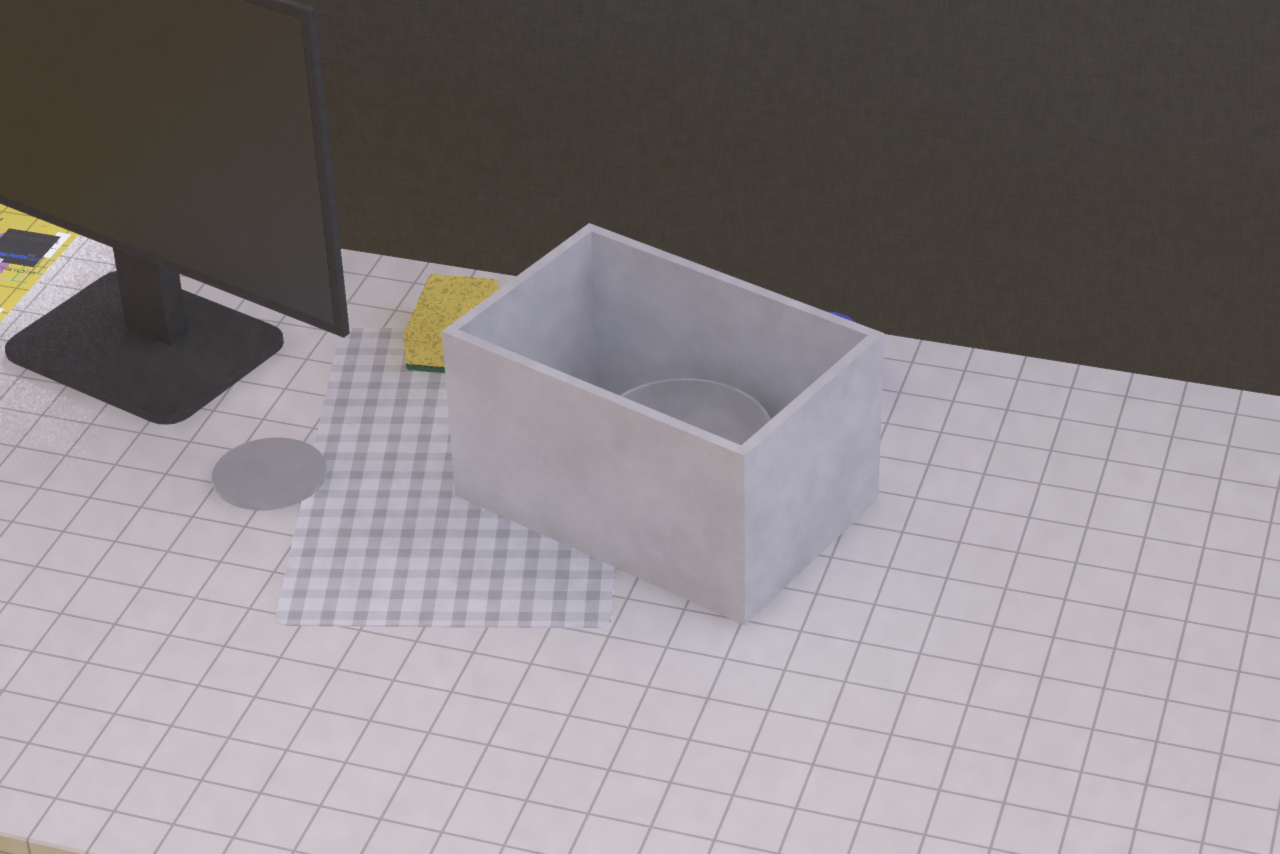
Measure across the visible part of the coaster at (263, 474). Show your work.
True span ~ 9.8 cm
Edge pixels: (212, 474), (325, 474)
Apparent span = 325 - 212 = 113 px
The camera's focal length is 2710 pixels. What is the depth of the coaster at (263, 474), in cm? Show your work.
Depth = focal length * true span / apparent span = 2710 * 9.8 / 113 = 235.0 cm
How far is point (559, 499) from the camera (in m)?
2.23
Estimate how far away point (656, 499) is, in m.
2.15
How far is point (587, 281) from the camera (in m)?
2.35
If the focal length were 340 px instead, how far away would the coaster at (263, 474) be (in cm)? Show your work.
Depth = focal length * true span / apparent span = 340 * 9.8 / 113 = 29.5 cm
